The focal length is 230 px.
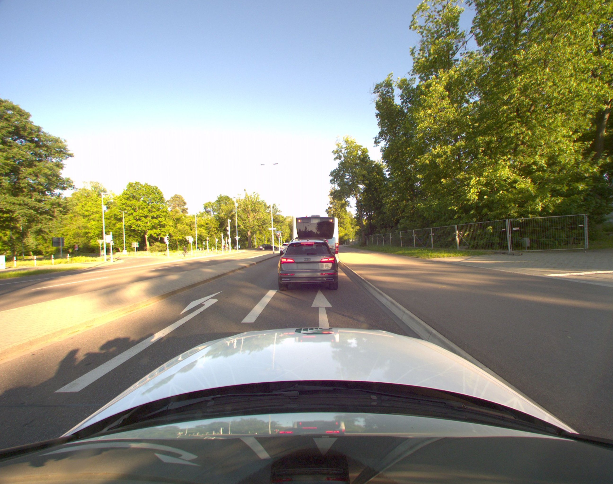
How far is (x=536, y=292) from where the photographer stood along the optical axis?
5082mm

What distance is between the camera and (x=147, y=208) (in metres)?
66.4

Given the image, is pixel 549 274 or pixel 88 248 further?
pixel 88 248

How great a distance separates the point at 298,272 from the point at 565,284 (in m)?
6.58

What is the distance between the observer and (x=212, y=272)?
11.1 meters

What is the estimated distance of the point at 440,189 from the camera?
64.7ft

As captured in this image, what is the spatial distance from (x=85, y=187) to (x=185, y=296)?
90818mm

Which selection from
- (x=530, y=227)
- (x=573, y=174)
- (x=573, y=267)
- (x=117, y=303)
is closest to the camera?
(x=117, y=303)

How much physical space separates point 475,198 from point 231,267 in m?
17.1

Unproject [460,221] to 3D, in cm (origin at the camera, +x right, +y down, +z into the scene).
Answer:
(1109, -141, 1698)

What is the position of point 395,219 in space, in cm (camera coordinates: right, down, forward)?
(1319, -322, 3578)

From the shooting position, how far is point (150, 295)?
21.1 ft

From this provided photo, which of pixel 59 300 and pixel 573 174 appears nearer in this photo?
pixel 59 300

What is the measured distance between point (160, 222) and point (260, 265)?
2718 inches

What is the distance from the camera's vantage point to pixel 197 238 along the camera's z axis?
75.9 meters

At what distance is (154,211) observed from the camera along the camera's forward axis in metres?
67.2

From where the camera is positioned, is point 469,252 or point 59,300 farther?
point 469,252

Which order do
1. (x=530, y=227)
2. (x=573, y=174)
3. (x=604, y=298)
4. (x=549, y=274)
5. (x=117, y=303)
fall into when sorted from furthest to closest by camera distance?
(x=573, y=174) → (x=530, y=227) → (x=549, y=274) → (x=117, y=303) → (x=604, y=298)

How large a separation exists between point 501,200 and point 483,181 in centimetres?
272

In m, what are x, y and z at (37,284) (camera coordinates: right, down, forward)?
(-11.70, 1.85, 9.83)

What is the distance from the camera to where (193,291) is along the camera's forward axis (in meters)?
7.37

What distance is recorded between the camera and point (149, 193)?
221ft

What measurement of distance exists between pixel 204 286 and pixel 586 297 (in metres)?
9.89
